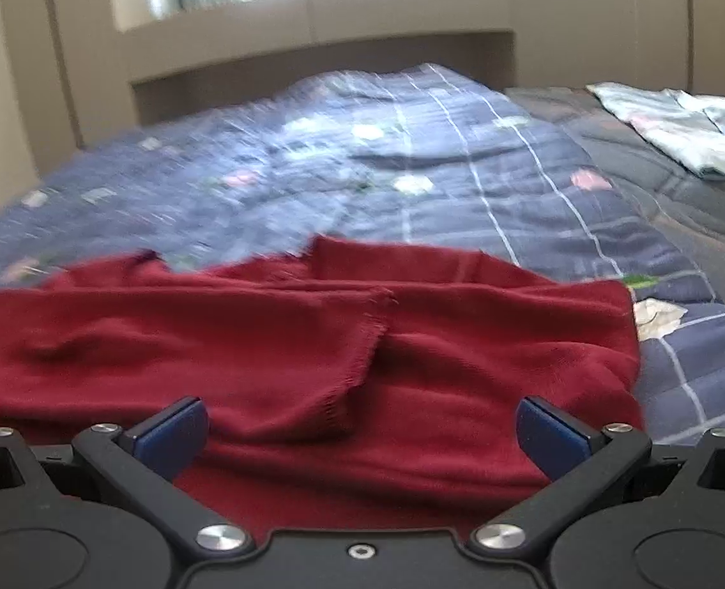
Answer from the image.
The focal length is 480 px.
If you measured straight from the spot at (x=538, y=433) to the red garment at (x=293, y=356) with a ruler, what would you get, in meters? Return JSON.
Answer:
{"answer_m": 0.141}
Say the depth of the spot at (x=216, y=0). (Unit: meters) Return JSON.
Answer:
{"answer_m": 1.690}
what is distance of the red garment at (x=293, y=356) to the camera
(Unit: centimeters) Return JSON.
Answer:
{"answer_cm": 23.1}
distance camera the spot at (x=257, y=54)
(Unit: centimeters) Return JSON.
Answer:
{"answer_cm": 147.2}
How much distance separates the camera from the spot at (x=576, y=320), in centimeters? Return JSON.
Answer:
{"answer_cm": 22.0}
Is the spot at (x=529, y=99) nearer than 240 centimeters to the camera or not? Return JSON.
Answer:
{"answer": true}
